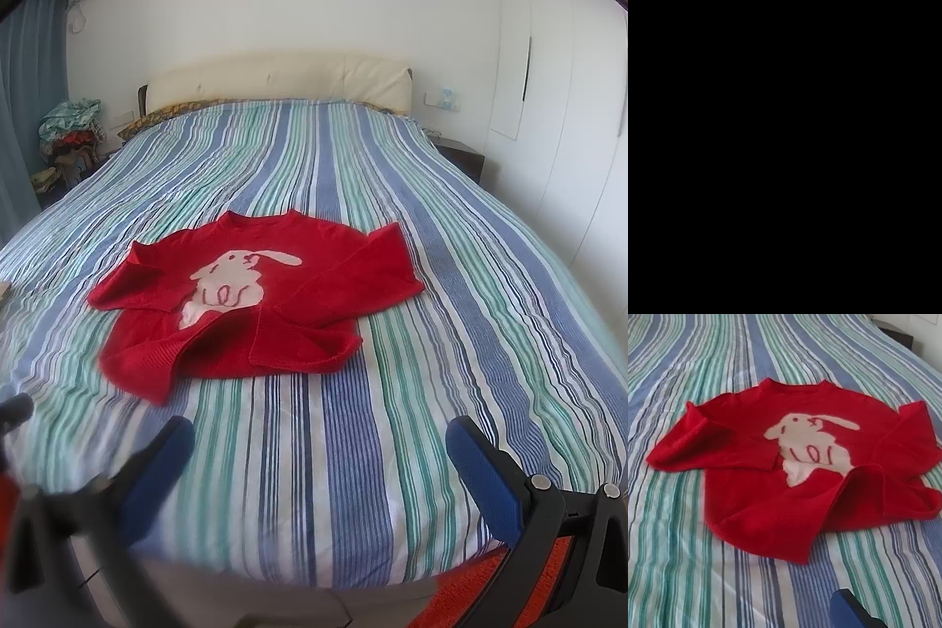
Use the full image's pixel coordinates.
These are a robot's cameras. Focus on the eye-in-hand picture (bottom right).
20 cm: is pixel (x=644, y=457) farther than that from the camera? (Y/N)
Y
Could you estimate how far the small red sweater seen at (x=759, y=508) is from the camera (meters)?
About 0.311 m from the camera.
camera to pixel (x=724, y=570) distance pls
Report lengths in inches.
Pixel (x=724, y=570) sits about 10.3 in away.
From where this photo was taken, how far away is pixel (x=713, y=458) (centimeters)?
Somewhere near 38.3 cm.
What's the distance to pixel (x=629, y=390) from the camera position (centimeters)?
57.3 cm, roughly.
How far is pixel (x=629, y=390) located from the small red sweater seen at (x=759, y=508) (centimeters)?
About 53.0 cm, straight-line.
